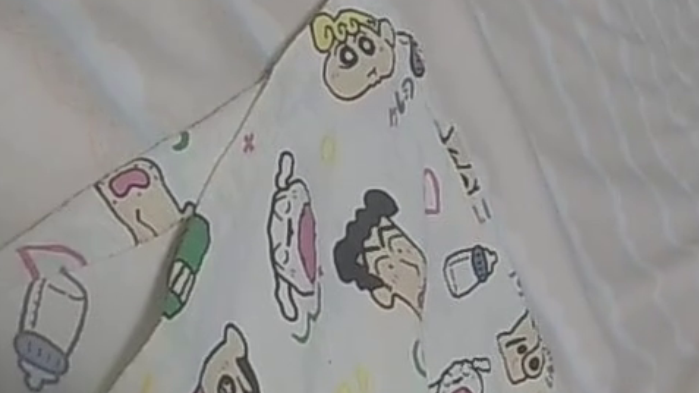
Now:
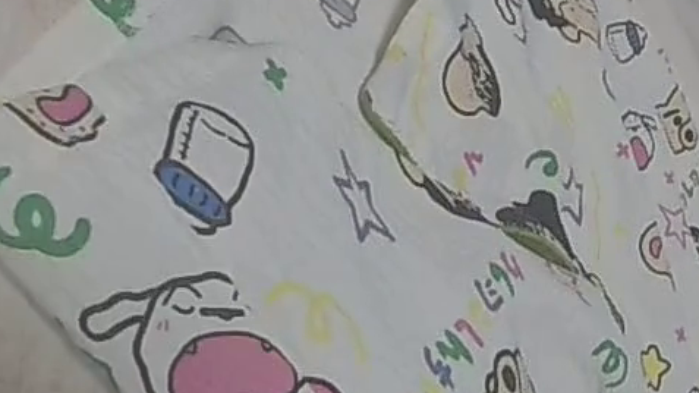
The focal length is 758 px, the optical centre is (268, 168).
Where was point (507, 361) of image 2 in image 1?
out of view
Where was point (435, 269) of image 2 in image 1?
out of view
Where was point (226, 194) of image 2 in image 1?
out of view
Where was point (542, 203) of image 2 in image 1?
out of view
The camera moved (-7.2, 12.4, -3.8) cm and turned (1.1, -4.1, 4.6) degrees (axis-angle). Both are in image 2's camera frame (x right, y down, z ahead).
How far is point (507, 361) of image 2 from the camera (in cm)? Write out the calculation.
Same point in image 1: out of view, so can't triangulate
Estimated depth ≈ 21.4 cm
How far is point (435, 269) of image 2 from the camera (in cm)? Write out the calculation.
Same point in image 1: out of view, so can't triangulate
Estimated depth ≈ 21.7 cm
